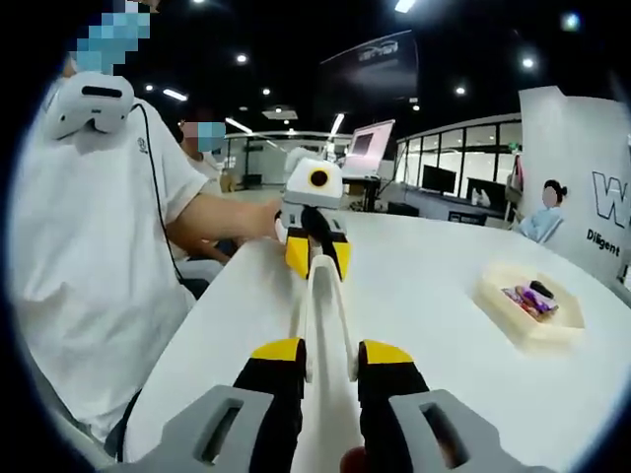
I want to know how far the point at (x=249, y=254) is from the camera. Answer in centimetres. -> 31.6
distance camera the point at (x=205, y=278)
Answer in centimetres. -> 42.1
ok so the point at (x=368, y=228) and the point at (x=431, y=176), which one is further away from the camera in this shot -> point at (x=431, y=176)
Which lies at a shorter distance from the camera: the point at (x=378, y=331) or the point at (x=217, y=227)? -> point at (x=378, y=331)
